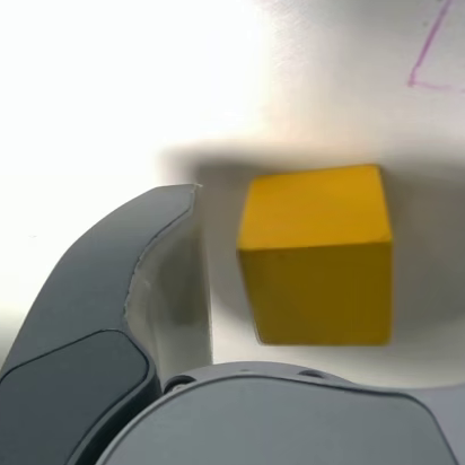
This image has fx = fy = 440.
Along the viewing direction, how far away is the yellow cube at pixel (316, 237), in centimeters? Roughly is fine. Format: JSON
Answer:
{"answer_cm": 11}
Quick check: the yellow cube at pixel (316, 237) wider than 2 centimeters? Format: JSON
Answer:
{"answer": true}
